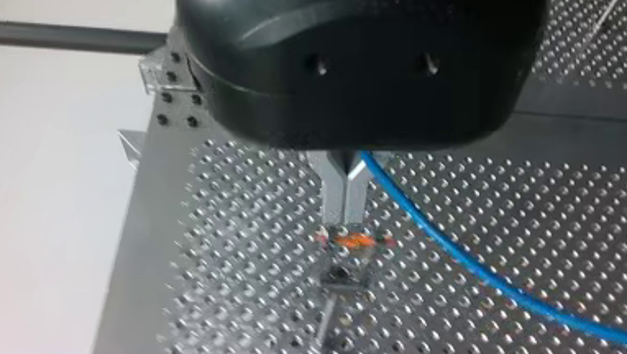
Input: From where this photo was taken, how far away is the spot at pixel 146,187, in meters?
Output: 0.455
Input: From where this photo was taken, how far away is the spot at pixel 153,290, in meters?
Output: 0.400
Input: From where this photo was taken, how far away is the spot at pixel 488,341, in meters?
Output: 0.400
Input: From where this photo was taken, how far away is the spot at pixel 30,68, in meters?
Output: 0.568
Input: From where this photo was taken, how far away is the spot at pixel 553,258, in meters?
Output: 0.449
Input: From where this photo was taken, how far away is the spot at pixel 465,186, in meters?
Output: 0.489
